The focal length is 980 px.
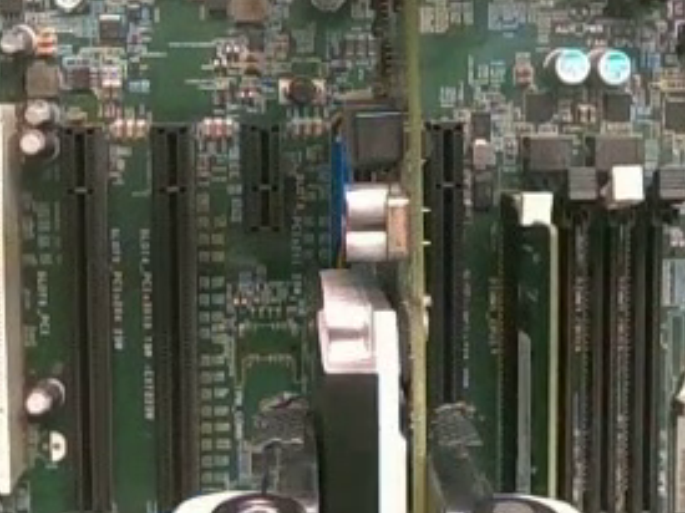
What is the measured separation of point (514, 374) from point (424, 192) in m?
0.048

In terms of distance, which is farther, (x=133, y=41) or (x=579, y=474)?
(x=579, y=474)

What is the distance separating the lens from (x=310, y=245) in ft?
0.753

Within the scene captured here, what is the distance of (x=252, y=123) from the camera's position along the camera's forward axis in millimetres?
223

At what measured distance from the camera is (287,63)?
223 millimetres

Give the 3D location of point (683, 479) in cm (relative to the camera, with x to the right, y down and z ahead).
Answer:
(8.1, 5.3, 24.4)

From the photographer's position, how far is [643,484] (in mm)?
242

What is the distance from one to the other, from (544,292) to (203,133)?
0.084 meters

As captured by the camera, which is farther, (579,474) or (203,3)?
(579,474)

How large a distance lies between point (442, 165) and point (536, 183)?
0.078 ft

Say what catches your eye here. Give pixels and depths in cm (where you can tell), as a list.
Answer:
- green motherboard (188, 70): 22.1 cm
- gpu (359, 369)

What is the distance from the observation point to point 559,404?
23.7 cm

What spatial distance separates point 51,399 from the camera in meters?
0.223

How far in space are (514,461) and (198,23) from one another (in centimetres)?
12.5

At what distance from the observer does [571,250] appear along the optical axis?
0.230 metres

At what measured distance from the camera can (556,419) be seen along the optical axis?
0.238 metres

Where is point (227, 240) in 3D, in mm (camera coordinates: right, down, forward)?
(-27, -4, 228)
